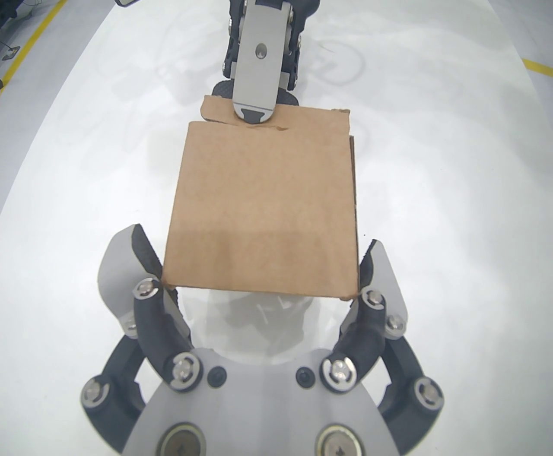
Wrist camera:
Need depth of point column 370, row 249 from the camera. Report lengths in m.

0.108 m

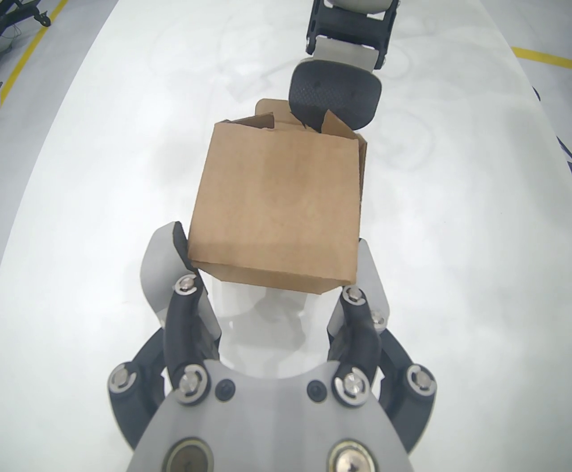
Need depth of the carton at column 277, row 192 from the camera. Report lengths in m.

0.102 m

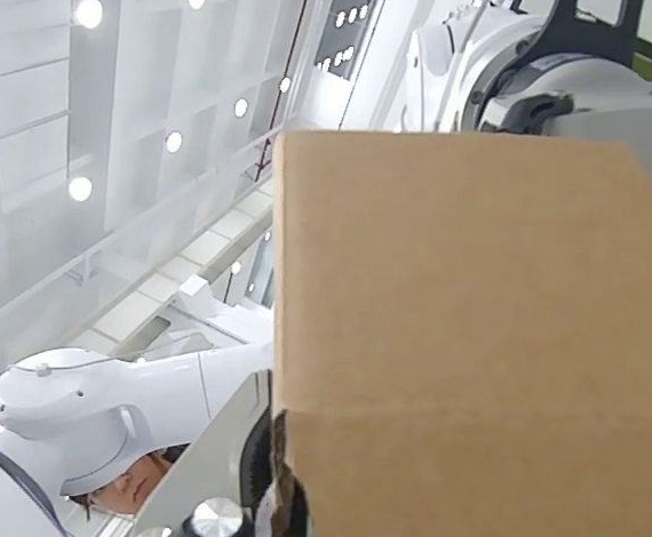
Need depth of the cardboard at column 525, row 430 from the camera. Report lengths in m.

0.069 m

